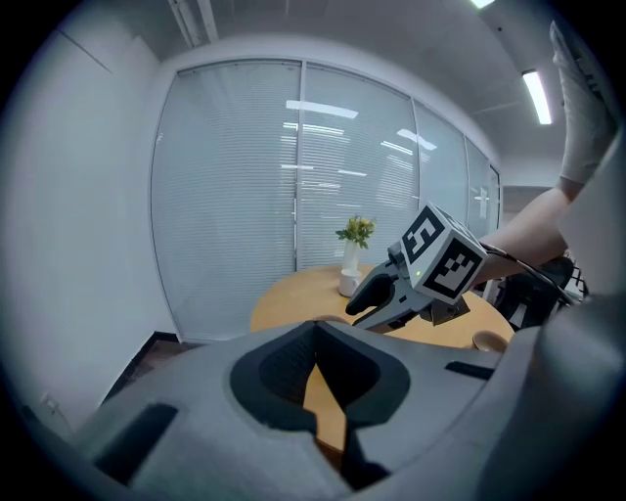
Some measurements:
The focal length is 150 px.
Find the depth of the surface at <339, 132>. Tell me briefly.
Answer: Roughly 884 millimeters from the viewpoint.
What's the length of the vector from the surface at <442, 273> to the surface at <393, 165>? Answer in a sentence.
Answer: I get 1282 millimeters.
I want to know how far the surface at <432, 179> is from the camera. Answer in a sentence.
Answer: I'd estimate 1130 millimeters.
